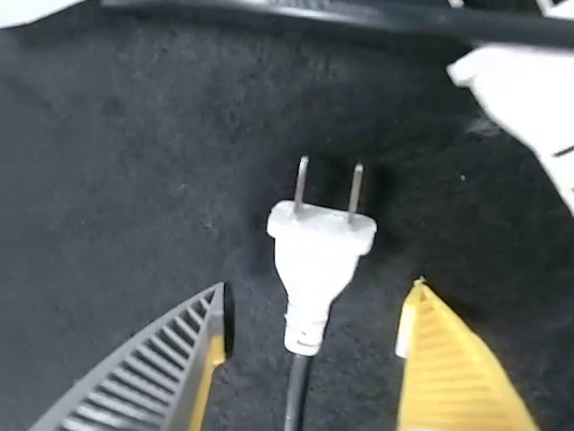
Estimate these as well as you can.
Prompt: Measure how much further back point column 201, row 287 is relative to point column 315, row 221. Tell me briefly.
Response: Approximately 3.0 centimetres.

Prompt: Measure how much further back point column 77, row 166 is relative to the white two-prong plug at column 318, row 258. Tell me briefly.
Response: Approximately 3.3 centimetres.

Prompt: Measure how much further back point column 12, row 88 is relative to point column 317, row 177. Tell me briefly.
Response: Approximately 2.1 centimetres.

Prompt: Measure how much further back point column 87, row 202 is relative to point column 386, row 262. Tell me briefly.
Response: Approximately 2.3 centimetres.

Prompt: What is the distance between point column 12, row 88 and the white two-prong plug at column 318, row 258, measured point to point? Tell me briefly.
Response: Roughly 10.5 centimetres in a straight line.

